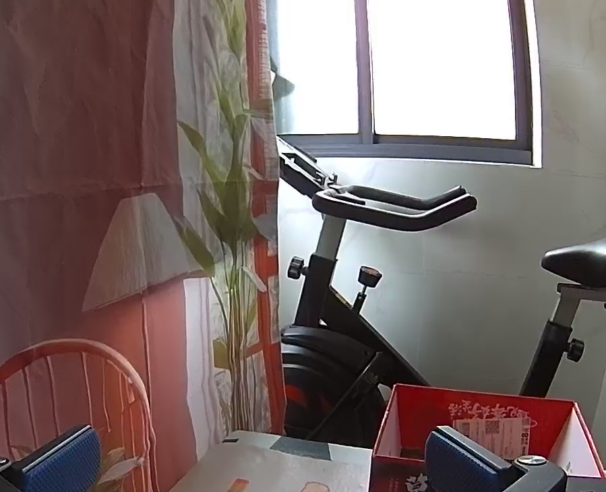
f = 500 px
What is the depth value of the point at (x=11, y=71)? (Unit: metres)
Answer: About 0.384 m.
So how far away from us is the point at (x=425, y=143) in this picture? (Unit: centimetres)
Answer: It's 149.5 cm away.
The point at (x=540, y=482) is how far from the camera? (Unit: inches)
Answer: 3.3 in from the camera.
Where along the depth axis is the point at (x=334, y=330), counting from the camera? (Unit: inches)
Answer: The depth is 47.6 in.
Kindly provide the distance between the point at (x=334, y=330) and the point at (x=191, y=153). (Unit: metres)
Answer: The distance is about 0.639 m.
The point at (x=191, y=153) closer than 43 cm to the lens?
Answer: No.
